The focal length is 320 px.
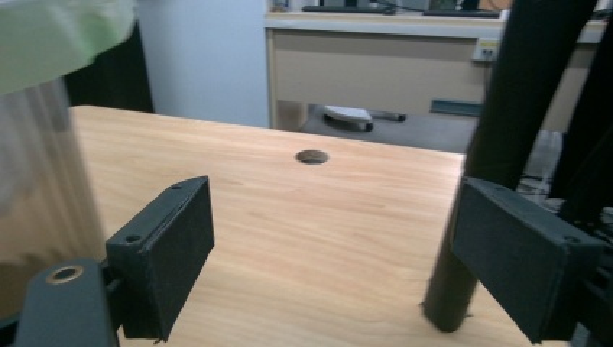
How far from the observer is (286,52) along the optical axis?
60.18 inches

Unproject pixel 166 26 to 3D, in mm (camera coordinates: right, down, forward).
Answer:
(-732, -774, 1650)

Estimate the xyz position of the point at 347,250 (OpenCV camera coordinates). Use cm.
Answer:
(4.1, 7.5, 30.3)

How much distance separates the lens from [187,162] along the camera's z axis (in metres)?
0.452

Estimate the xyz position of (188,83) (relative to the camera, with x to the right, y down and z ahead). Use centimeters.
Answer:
(-66.2, -51.0, 177.6)

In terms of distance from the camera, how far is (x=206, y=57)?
5.459 feet

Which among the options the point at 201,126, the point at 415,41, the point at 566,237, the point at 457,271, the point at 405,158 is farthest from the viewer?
the point at 415,41

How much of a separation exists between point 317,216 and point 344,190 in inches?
2.56

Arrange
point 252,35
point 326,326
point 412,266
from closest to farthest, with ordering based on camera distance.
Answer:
point 326,326
point 412,266
point 252,35

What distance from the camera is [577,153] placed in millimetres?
1085

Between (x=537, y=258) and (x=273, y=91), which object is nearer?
(x=537, y=258)

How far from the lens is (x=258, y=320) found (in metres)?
0.238

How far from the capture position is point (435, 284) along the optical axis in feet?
0.722

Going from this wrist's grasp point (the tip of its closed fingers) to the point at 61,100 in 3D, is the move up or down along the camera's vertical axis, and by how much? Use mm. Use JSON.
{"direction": "up", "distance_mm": 47}

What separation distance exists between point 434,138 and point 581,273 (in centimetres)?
208.8

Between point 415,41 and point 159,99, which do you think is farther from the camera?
point 159,99

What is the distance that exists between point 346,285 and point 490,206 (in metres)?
0.204

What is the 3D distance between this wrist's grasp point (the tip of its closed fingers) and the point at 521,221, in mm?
58

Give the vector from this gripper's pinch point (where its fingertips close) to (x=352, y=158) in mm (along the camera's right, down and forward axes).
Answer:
(61, -29, 360)

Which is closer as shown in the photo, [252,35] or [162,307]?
[162,307]

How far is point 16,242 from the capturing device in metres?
0.165

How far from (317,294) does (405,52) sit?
4.381 feet

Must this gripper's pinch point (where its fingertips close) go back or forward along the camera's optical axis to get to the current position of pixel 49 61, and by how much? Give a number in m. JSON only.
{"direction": "forward", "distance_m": 0.035}

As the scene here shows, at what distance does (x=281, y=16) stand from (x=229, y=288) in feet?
4.790

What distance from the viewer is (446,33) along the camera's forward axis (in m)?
1.270

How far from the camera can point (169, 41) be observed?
168.9 cm

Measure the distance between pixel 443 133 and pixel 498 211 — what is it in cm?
216.5
